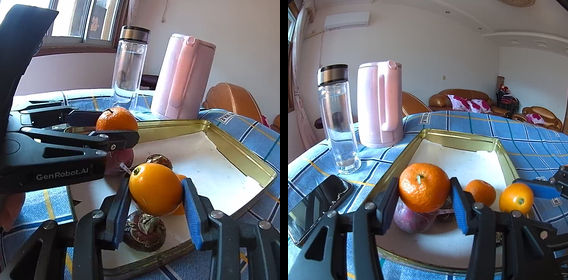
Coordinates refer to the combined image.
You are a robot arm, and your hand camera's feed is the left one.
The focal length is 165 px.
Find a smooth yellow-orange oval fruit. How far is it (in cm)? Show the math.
Position in the image: (155, 188)
Edge pixels: (129, 189), (182, 189)
Size in pixels = 182 − 129 = 53 px
Actual size ≈ 3.4 cm
Distance from the camera = focal length × actual size ÷ size in pixels = 165 × 3.4 ÷ 53 = 10.6 cm
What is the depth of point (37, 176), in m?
0.07
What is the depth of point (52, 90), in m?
1.18
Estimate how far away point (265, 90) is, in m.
2.02
